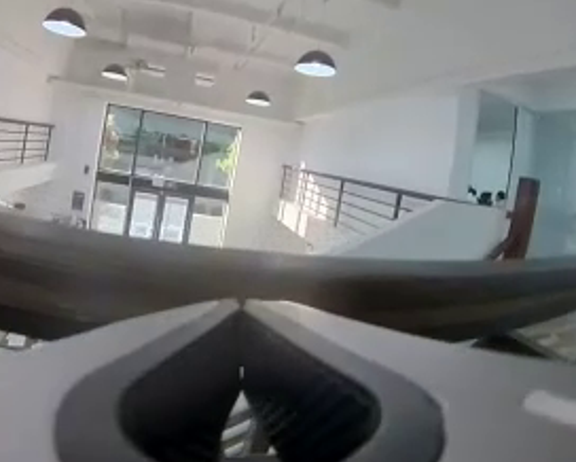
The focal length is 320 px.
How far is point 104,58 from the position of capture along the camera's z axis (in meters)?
4.426

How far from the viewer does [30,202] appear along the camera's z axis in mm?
4851

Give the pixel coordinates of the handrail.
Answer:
[98,268]

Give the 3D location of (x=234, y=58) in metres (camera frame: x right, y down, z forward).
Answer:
(-0.869, -2.873, 4.784)

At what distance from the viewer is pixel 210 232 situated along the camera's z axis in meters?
6.329

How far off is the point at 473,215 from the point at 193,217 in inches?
203.48

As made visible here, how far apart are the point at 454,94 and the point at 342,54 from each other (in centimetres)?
212.7

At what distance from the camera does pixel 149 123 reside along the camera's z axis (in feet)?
17.576

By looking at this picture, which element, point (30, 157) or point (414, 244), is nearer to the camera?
point (414, 244)

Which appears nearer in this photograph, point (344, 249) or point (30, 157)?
point (344, 249)

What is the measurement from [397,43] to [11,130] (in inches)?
208.00

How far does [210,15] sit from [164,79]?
5.737 feet

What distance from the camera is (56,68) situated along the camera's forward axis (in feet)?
13.593

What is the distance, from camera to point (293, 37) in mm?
3914

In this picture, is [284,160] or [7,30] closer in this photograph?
[7,30]

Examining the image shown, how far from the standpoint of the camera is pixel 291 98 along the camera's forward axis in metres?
5.557

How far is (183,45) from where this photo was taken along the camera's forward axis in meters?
4.130

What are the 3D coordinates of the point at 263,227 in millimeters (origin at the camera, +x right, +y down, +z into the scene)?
(-479, -54, 6430)
